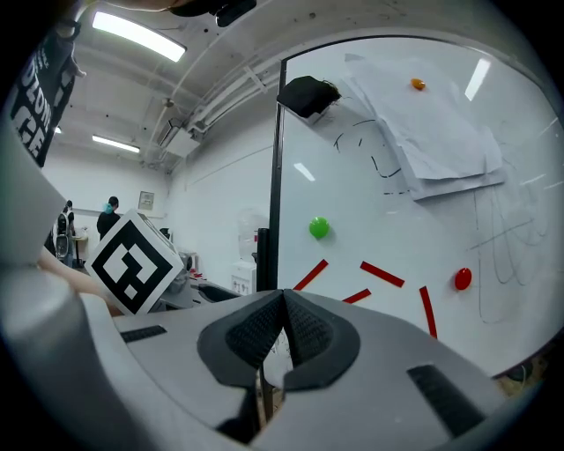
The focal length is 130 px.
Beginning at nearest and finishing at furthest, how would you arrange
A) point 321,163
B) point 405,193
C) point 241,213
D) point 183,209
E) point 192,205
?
point 405,193 → point 321,163 → point 241,213 → point 192,205 → point 183,209

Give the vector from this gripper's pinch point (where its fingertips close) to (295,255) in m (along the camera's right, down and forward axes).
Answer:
(0.027, -0.003, 0.104)

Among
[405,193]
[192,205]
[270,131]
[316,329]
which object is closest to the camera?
[316,329]

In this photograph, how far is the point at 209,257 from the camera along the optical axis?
1950mm

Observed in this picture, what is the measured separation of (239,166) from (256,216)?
3.154 feet

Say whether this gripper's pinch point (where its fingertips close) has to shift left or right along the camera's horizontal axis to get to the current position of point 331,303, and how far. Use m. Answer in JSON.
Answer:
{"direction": "right", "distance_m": 0.040}

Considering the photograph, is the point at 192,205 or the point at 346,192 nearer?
the point at 346,192

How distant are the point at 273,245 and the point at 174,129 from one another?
10.534 feet

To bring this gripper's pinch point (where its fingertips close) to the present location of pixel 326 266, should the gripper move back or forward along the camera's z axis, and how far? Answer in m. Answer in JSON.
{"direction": "forward", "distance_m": 0.078}

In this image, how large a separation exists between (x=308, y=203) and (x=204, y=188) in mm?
2608

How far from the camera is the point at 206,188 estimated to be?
215.3cm

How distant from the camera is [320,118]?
0.20 meters

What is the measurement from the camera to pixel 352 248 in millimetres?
169

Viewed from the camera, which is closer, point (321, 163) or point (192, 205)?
point (321, 163)

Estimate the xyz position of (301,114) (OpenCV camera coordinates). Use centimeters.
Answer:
(3.2, -19.2, 19.0)

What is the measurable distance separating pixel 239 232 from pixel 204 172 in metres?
1.87

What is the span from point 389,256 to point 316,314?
141 millimetres

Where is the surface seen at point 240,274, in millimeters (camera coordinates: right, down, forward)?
(-393, 451, 1131)

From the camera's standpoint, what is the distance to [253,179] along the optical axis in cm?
155.7

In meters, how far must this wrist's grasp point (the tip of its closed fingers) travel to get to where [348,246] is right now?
0.12

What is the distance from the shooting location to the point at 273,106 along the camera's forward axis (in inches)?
59.65

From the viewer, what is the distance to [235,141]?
1.84m

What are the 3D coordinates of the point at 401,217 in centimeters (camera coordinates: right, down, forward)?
(15.3, -1.0, 13.9)

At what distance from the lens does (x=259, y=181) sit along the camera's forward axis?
4.933 feet

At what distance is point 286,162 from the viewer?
232 millimetres

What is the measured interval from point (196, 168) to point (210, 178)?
0.86 meters

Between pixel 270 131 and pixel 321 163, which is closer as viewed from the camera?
pixel 321 163
